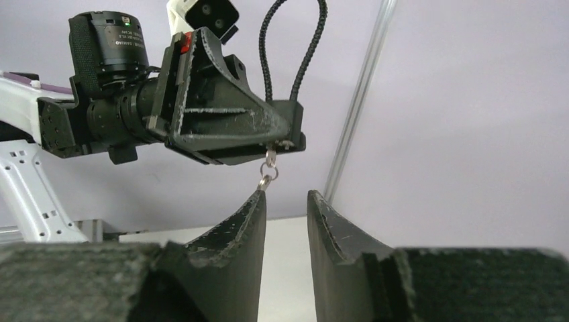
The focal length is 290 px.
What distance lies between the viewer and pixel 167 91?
0.706 ft

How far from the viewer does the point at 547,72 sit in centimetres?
57.3

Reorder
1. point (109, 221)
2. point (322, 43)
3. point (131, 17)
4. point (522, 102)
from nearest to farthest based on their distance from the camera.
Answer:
point (131, 17)
point (522, 102)
point (109, 221)
point (322, 43)

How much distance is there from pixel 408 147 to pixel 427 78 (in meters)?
0.196

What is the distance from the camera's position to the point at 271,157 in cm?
20.6

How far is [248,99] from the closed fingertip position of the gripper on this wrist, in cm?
8.7

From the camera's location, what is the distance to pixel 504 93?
63.2cm

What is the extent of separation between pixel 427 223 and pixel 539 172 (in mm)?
282

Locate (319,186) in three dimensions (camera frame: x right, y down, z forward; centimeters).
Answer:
(11.7, 9.3, 106.0)

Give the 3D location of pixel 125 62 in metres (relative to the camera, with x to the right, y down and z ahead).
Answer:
(-0.145, -0.089, 0.256)

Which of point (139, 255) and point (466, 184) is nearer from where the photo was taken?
point (139, 255)

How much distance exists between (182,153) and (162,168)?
22.59 inches

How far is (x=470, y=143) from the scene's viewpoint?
2.277ft

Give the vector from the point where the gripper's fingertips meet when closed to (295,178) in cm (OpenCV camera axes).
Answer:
(3.0, 3.9, 83.9)

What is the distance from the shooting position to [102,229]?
697 millimetres

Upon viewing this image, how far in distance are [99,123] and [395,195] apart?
0.792 m

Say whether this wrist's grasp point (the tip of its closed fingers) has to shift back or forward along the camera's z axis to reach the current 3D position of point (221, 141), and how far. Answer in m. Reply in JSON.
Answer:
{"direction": "forward", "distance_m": 0.049}

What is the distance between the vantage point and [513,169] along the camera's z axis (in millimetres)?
623

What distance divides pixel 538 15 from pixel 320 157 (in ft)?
2.120

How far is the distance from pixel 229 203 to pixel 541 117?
31.29 inches

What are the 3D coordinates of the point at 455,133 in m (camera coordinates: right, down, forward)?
(0.424, -0.071, 0.723)

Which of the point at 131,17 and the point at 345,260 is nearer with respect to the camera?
the point at 345,260

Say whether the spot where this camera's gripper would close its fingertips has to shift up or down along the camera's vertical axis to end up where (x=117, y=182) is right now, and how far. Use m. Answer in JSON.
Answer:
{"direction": "down", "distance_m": 0.035}

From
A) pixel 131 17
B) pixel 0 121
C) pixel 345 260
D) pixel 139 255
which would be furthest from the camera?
pixel 0 121

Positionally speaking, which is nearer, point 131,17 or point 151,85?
point 151,85

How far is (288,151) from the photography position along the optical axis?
0.212 m

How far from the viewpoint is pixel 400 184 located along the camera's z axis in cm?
85.3
